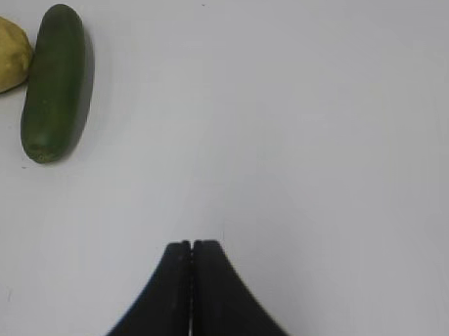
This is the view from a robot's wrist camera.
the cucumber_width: 45mm.
